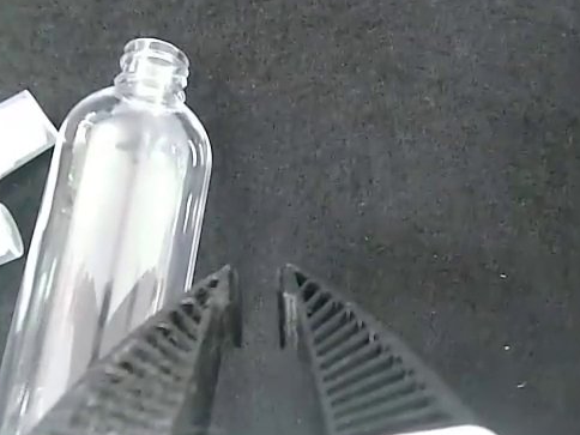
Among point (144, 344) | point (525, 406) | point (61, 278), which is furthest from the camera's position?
point (525, 406)

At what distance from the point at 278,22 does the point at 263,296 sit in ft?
0.305

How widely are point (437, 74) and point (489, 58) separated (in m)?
0.019

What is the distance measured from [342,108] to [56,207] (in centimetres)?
9.4

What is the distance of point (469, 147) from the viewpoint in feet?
0.595

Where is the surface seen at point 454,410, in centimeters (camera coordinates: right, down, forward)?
(2.7, 3.2, 9.0)

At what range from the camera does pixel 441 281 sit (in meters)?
0.174

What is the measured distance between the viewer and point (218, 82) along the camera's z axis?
7.08 inches

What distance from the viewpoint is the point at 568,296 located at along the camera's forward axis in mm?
175

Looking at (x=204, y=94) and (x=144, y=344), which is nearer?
(x=144, y=344)

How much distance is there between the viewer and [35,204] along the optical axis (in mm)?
168

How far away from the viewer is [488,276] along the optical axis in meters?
0.175

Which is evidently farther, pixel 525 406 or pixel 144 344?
pixel 525 406

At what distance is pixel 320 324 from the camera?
115 millimetres

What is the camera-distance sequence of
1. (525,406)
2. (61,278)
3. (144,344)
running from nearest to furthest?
(144,344) < (61,278) < (525,406)

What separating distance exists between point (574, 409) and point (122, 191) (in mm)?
148

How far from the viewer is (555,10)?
192mm

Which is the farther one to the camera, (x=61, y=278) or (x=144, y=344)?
(x=61, y=278)

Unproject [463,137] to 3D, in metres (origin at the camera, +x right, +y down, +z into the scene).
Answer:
(0.058, -0.027, 0.182)

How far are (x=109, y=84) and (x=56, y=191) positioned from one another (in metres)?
0.052

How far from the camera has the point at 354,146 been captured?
0.587 feet

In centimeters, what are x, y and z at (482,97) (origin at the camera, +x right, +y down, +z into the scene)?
(6.5, -4.1, 18.5)

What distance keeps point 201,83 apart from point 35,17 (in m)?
0.060
